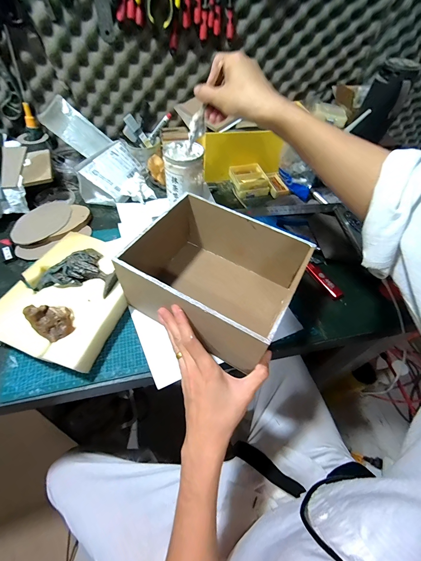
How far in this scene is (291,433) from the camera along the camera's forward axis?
496 mm

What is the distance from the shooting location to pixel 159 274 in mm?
437

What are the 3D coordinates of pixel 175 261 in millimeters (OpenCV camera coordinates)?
(-63, -35, 468)

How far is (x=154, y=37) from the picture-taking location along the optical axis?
52.3 cm

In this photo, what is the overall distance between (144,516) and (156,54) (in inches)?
34.31

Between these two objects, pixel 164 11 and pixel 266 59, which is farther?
pixel 266 59

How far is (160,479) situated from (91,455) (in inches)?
6.30

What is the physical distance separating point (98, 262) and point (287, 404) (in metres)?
0.453

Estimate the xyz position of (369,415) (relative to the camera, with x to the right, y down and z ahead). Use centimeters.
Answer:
(64.3, 54.9, 105.5)

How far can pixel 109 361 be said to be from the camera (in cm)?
36.8

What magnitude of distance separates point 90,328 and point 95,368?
5.7 cm

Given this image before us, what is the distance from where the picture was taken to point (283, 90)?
65.9 cm

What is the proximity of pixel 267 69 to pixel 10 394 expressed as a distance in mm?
813

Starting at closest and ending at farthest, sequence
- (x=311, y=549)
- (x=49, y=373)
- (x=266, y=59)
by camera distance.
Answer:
(x=311, y=549) → (x=49, y=373) → (x=266, y=59)

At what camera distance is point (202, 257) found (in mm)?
480

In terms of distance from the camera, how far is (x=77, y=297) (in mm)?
380

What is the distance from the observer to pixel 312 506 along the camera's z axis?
0.303 metres

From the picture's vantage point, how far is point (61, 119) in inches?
21.83

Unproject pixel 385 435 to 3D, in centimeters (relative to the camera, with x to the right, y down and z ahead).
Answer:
(67.7, 60.0, 100.8)

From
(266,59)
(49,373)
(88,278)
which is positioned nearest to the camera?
(49,373)

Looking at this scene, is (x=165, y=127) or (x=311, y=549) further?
(x=165, y=127)

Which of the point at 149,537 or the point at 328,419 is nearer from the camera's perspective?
the point at 149,537

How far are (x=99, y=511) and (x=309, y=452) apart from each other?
37.3 cm
